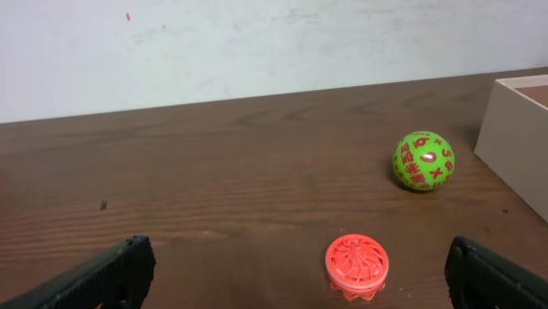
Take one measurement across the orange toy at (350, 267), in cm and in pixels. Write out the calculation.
True size: about 5.0 cm
Edges: (326, 267), (388, 267)
Size in the image = 388 - 326 = 62 px
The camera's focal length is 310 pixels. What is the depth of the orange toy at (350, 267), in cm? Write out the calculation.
Distance = focal length * true size / size in the image = 310 * 5.0 / 62 = 25.0 cm
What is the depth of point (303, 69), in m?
0.58
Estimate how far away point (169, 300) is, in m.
0.26
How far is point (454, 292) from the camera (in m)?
0.09
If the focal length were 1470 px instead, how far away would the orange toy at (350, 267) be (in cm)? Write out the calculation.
Distance = focal length * true size / size in the image = 1470 * 5.0 / 62 = 118.5 cm
